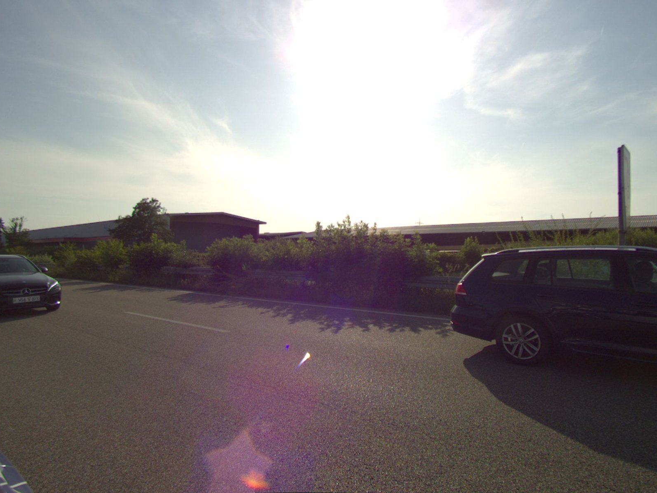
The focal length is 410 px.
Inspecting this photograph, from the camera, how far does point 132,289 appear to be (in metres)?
16.6

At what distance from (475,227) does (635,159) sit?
65.3 meters

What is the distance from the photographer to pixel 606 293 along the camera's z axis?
15.8 feet

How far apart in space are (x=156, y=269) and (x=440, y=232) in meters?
57.4

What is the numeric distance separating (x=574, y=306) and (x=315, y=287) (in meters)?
8.78

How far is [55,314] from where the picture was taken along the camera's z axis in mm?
9903

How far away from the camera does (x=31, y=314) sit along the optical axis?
973cm

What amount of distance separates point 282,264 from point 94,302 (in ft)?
19.2

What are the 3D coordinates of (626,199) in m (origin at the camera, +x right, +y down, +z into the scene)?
(5.84, -0.90, 8.33)

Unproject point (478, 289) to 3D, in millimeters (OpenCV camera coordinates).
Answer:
(1986, 547, 5547)

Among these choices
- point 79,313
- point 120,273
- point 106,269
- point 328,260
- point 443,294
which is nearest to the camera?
point 443,294

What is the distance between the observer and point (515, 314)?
519 cm

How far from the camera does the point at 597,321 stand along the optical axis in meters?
4.77

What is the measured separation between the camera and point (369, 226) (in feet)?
38.9

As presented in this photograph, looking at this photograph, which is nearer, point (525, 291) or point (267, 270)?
point (525, 291)

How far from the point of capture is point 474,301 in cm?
554

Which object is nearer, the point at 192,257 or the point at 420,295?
the point at 420,295

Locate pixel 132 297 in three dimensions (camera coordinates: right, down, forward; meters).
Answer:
(-6.62, 1.66, 13.52)

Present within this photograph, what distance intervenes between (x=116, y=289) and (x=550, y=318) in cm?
1617

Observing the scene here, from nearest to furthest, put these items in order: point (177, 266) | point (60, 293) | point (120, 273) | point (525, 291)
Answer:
point (525, 291) → point (60, 293) → point (177, 266) → point (120, 273)

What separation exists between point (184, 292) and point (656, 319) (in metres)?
13.5

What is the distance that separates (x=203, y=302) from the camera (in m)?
11.8
